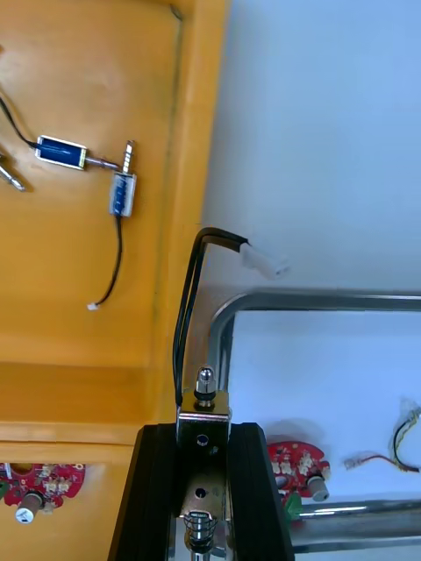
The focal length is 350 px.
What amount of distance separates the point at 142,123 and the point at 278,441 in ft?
0.984

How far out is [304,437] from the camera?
32.6 cm

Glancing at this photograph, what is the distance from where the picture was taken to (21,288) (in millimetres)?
261

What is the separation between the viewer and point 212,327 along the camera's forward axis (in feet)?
0.850

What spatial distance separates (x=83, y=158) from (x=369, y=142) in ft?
0.709

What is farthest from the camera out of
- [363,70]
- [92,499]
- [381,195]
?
[92,499]

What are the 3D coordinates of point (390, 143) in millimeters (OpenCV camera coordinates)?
(150, -102, 271)

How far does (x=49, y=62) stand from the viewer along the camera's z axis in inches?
8.95

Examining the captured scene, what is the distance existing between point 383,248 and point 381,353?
0.098m

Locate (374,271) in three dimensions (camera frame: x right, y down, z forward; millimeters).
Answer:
(148, -1, 295)

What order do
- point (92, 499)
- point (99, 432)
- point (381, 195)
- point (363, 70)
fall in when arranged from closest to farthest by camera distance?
point (99, 432), point (363, 70), point (381, 195), point (92, 499)

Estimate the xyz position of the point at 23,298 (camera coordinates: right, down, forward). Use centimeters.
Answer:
(-13.7, 2.0, 26.3)

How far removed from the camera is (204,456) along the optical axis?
0.094 metres

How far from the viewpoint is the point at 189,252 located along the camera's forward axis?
202 mm

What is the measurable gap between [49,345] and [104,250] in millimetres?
91

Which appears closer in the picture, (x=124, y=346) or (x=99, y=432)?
(x=99, y=432)

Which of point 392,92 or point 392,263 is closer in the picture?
point 392,92

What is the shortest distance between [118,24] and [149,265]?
16.6 cm

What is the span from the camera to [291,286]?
289 millimetres

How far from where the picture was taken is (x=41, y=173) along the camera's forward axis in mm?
243

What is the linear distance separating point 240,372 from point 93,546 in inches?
8.80

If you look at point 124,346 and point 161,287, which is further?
point 124,346

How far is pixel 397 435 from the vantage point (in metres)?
0.337
